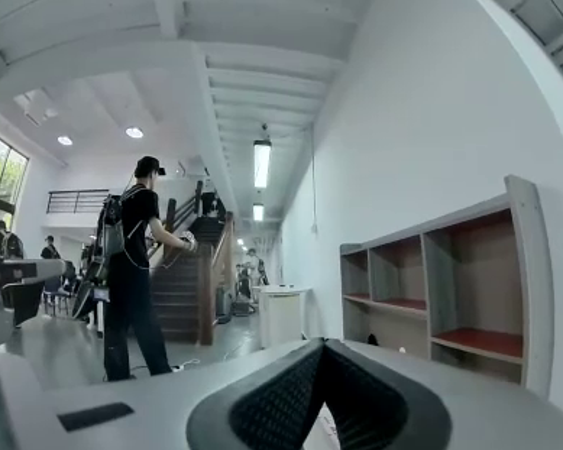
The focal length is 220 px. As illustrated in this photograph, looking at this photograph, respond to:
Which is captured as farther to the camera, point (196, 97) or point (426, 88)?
point (196, 97)

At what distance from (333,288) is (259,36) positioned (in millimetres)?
2049

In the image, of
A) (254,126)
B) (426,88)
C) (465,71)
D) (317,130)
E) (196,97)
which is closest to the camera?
(465,71)

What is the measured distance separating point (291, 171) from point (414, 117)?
326.9 centimetres

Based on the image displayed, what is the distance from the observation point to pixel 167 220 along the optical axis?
4705mm

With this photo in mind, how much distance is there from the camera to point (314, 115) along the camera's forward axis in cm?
245.7

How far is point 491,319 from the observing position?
0.36 m

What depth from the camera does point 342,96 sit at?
1.55 meters

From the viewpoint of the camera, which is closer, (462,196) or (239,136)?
(462,196)

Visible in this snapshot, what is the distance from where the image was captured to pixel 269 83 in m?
2.03

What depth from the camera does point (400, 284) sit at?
2.502 feet

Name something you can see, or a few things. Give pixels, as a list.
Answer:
- standing person [135,287]

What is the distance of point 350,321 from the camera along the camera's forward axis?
1.04 meters

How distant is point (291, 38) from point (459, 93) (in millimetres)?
1477

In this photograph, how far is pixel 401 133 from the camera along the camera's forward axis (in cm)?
80.8

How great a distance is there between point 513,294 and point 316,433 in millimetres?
634

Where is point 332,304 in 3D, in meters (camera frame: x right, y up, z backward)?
(0.400, -0.655, -1.682)

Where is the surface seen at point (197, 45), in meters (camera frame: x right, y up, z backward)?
(-0.685, 1.336, -1.381)
